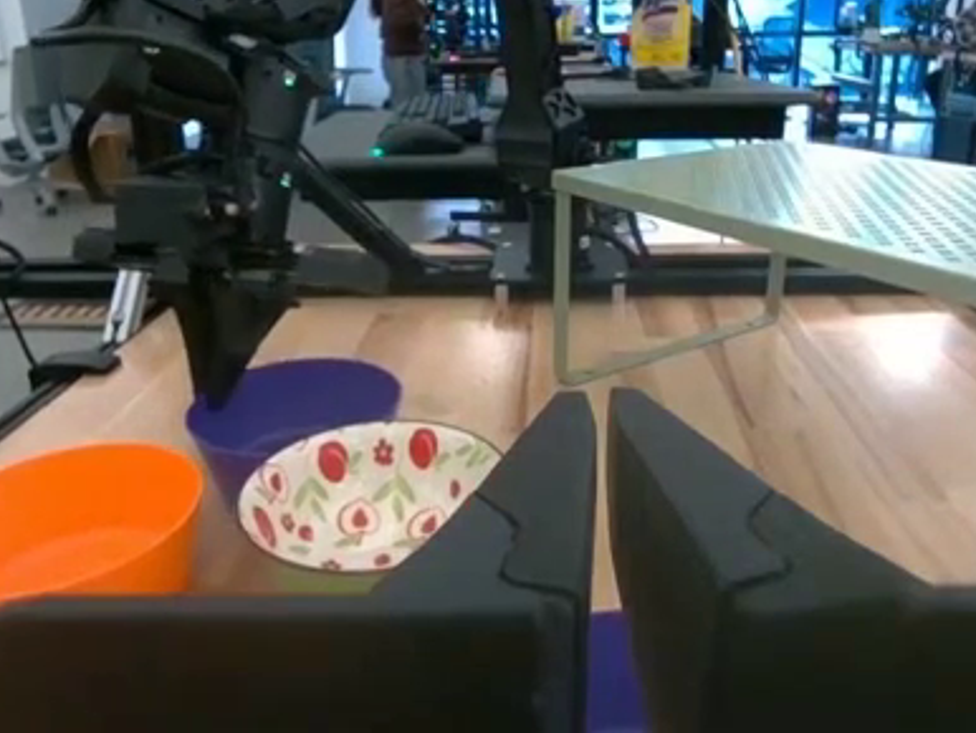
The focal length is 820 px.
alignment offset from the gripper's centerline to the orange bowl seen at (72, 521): 23.5cm left, then 19.5cm down.
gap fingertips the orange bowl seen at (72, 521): 38.7cm.
